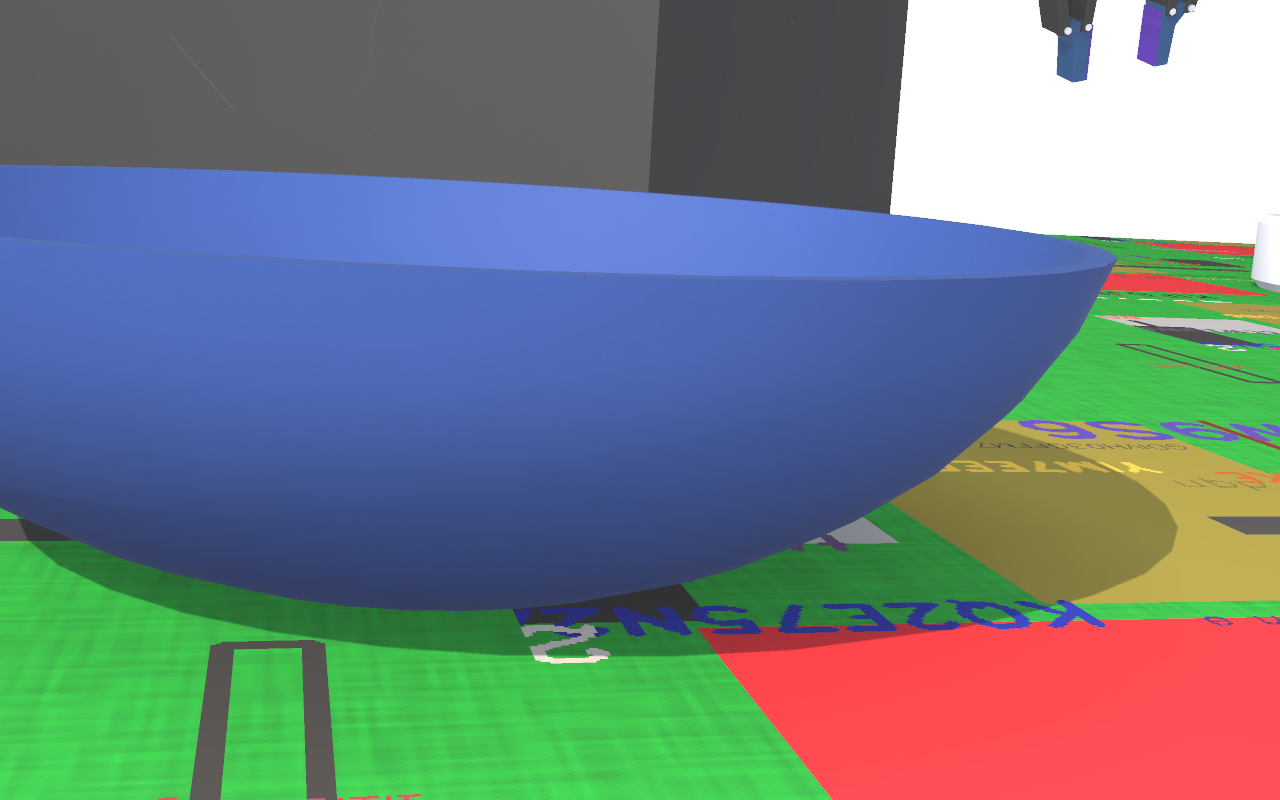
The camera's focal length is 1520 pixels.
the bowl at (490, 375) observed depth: 131 millimetres.
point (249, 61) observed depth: 418 millimetres.
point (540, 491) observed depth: 143 millimetres.
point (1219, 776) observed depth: 148 millimetres.
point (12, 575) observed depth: 187 millimetres.
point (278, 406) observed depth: 133 millimetres.
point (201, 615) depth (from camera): 176 millimetres.
